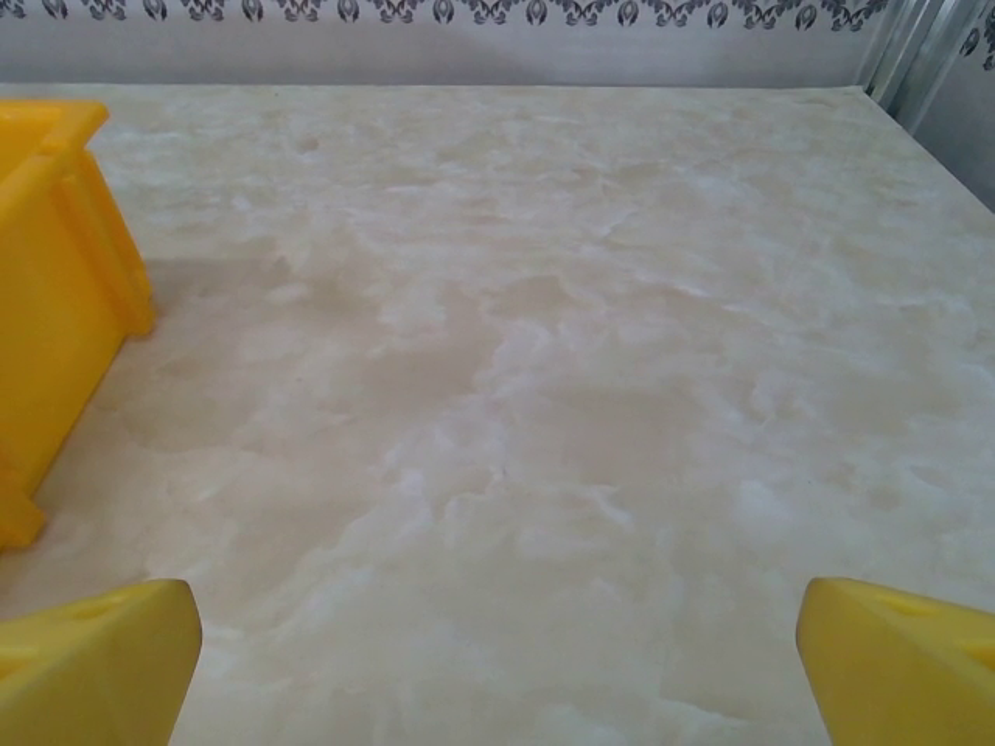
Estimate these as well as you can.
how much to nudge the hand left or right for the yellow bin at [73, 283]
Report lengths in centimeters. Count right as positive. -13.9
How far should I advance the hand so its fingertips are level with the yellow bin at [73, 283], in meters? 0.125
